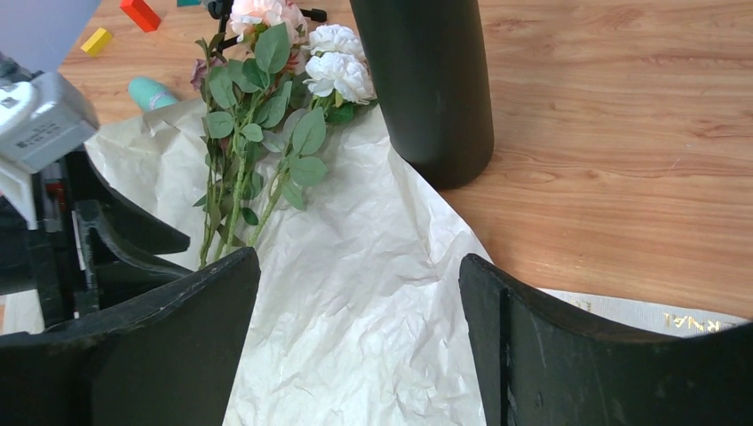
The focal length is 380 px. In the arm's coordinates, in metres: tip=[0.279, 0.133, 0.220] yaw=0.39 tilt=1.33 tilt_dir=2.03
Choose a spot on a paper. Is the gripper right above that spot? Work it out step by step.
Paper: pixel (356, 358)
Going straight down, the gripper lands at: (425, 325)
Gap right in the picture ≈ -0.062 m
Gap up in the picture ≈ -0.023 m
Picture right, in the arm's axes = (cos(yaw), sin(yaw)) = (cos(0.39), sin(0.39)) = (0.925, 0.380)
Picture up, in the arm's axes = (-sin(yaw), cos(yaw)) = (-0.380, 0.925)
Move = gap right × picture right + gap up × picture up = -0.062 × (0.925, 0.380) + (-0.023) × (-0.380, 0.925) = (-0.049, -0.045) m
Goal = tip + move = (0.279, 0.133) + (-0.049, -0.045) = (0.230, 0.088) m
Length of the move = √((-0.049)² + (-0.045)²) = 0.067 m
Lined up (within 0.02 m)? 0.067 ≥ 0.02, so no
